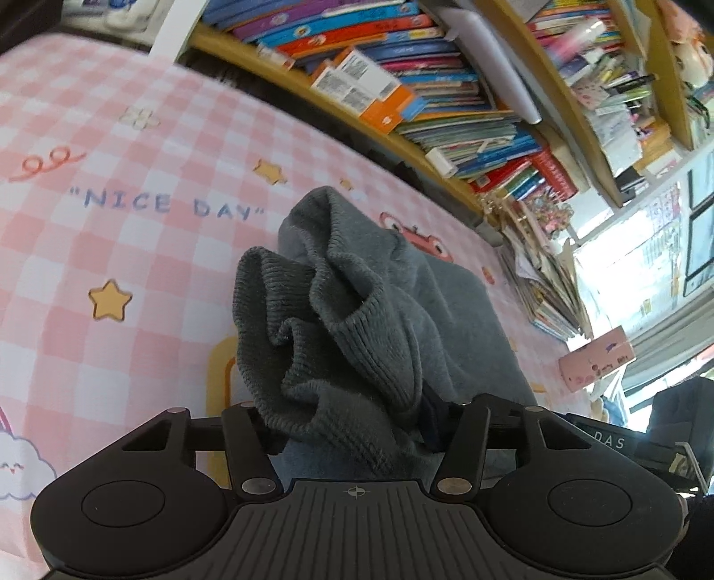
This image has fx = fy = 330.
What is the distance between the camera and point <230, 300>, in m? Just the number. 0.197
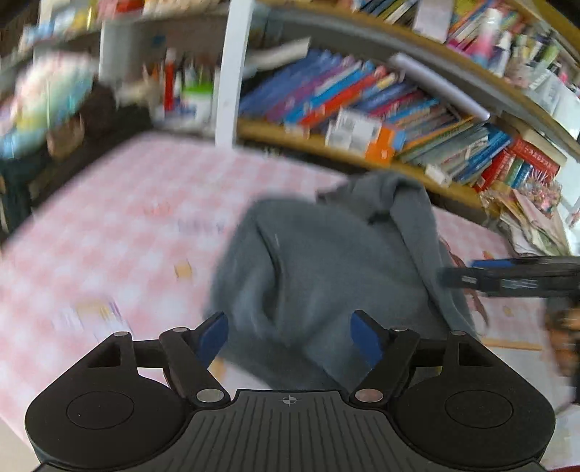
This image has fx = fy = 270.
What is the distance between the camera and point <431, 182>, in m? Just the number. 0.526
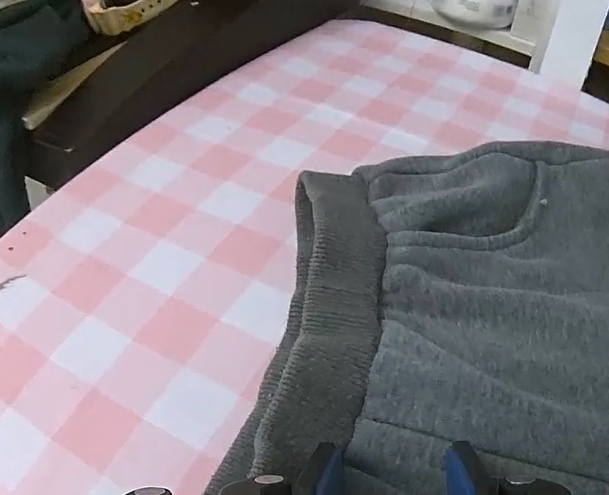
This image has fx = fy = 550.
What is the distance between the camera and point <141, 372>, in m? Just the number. 0.200
